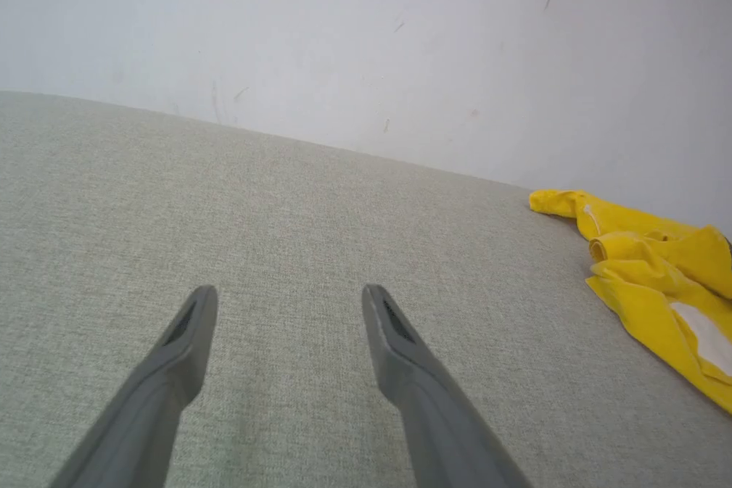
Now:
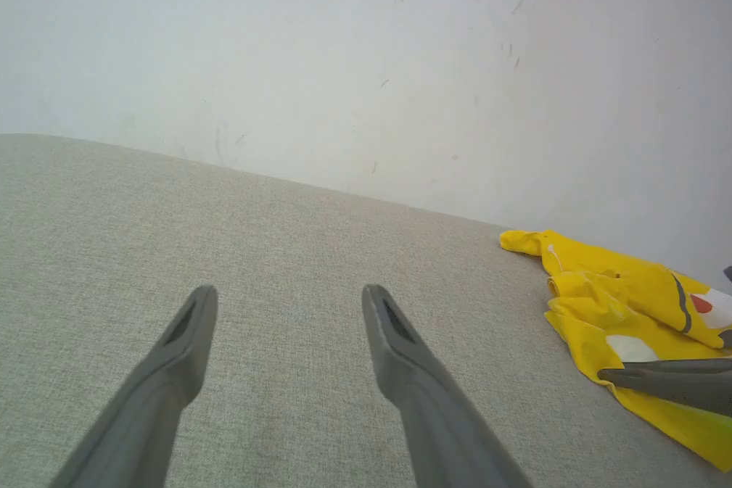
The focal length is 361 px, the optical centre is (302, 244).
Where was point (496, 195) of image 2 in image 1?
[517, 155]
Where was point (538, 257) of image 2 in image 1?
[573, 219]
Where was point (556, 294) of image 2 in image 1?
[602, 257]
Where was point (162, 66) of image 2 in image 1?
[150, 12]
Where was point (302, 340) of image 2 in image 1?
[315, 312]
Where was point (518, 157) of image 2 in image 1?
[543, 112]
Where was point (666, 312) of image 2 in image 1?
[717, 278]
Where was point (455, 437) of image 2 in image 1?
on the gripper
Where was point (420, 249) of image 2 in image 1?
[443, 209]
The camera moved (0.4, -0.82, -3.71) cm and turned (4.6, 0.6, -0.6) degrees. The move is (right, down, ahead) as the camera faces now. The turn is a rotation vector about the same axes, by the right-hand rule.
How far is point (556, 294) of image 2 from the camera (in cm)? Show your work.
Same point in image 1: (602, 257)
Lens distortion: too large to triangulate
Estimated depth ≈ 29.5 cm
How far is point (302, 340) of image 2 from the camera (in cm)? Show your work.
Same point in image 1: (315, 312)
Lens distortion: small
With the camera's turn undone = (315, 312) rotated by (-4.6, -0.6, 0.6) degrees = (311, 343)
Shift in x = 311 - 302 = 9 px, too small to triangulate
Estimated depth ≈ 22.3 cm
